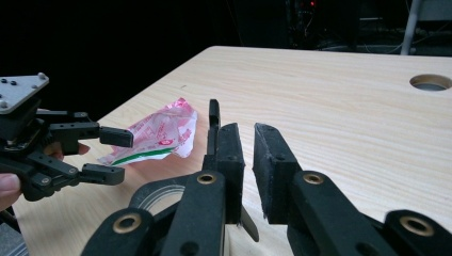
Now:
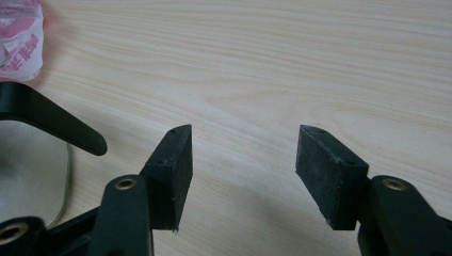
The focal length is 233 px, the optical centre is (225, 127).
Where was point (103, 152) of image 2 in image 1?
[257, 239]
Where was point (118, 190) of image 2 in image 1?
on the gripper
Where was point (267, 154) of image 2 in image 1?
out of view
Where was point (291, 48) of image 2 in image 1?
[388, 174]
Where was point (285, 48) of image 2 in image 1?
[383, 173]
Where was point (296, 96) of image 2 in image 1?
hidden
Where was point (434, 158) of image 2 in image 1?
out of view
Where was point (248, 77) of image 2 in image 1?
[354, 194]
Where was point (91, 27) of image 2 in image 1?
hidden
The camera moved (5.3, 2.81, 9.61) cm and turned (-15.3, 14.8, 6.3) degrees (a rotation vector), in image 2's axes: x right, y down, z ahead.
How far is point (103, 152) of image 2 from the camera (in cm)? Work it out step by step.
Same point in image 1: (257, 239)
Lens distortion: small
With the camera's turn undone = (257, 239) rotated by (15.3, -14.8, -6.3) degrees = (204, 168)
Shift in x = 204 − 103 = 101 px
Pixels from centre = 204 − 225 = -21 px
Depth = (focal length × move right − pixels from centre × move ahead) / shift = (233 × 5.3 − (-21) × 9.61) / 101 = (1234.9 − (-201.81)) / 101 = 1436.71 / 101 = 14.2 cm
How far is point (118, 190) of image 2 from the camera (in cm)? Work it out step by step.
Same point in image 1: it moves with the camera, so can't triangulate
Depth by eye ≈ 6.4 cm
